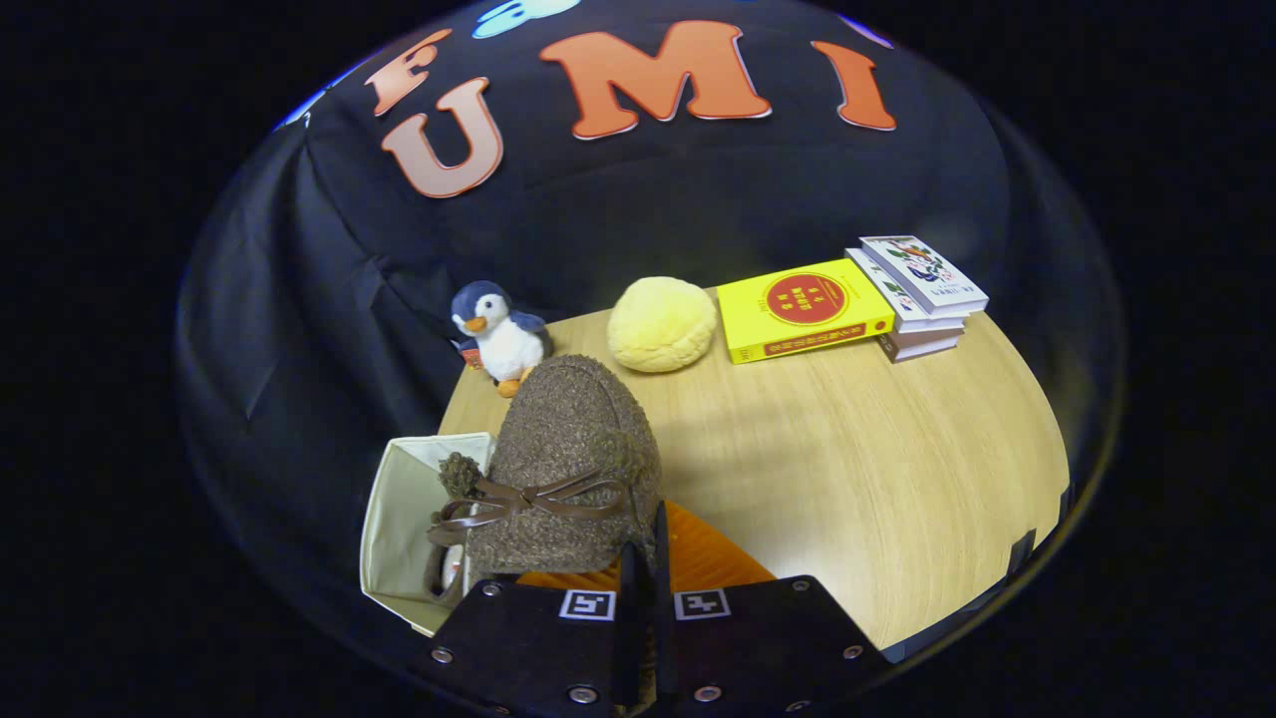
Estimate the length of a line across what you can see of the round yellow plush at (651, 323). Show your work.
Physical size ≈ 15.9 cm
Edges: (613, 308), (710, 346)
Size in the image = √((710 - 613)² + (346 - 308)²) = 104 px
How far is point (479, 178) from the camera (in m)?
0.498
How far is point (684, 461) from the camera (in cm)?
40.9
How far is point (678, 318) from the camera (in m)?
0.449
